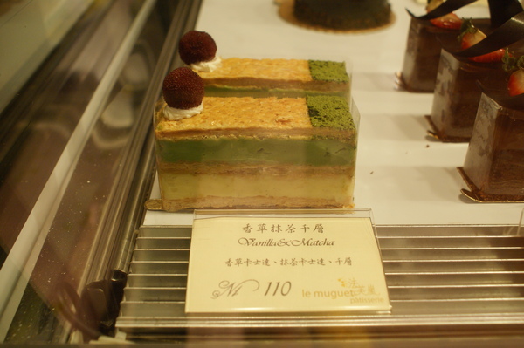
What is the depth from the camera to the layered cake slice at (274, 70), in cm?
33.3
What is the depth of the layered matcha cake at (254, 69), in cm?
33.3
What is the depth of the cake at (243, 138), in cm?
29.0
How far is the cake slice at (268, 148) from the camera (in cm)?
29.0
